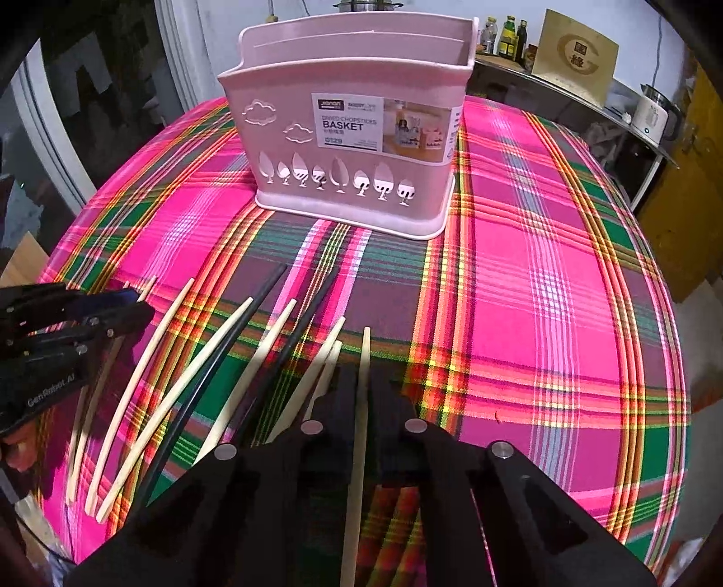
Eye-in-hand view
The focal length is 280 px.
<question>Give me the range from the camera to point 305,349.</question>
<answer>13.6 cm.</answer>
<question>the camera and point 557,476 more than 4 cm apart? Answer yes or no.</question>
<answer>Yes.</answer>
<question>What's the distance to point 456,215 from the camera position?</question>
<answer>18.2 cm.</answer>
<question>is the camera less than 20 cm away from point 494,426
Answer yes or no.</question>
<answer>Yes.</answer>
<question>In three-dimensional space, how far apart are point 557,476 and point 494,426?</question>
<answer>5.0 cm.</answer>
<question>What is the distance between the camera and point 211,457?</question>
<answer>6.1 cm.</answer>
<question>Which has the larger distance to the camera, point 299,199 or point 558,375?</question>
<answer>Point 299,199.</answer>
